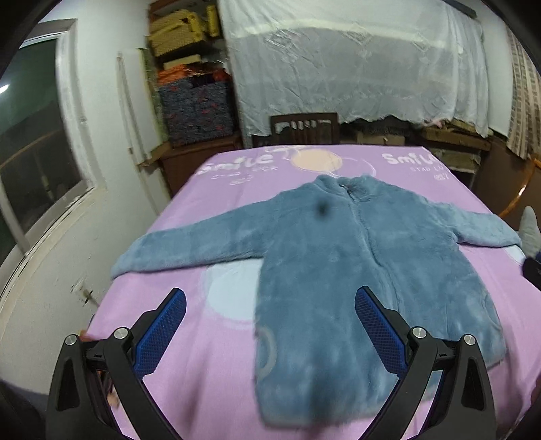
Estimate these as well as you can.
Input: From where this photo was taken, how far away is the blue fleece jacket near [355, 271]? Reply in plain English.
Output: It's about 25.8 cm away.
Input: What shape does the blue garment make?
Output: It makes a rough T shape.
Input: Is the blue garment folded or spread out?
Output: It is spread out flat.
Input: What is the distance between the white cloth near [355, 68] and the dark wooden chair near [304, 129], measured point to point? Reply in plain English.
Output: About 49.4 cm.
Input: the depth at the dark wooden chair near [304, 129]? Reply in plain English.
Output: 103.8 cm, roughly.
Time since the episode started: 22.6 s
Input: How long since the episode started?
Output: It has been 22.6 s since the episode started.
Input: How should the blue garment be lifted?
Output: Gently, by both shoulders.
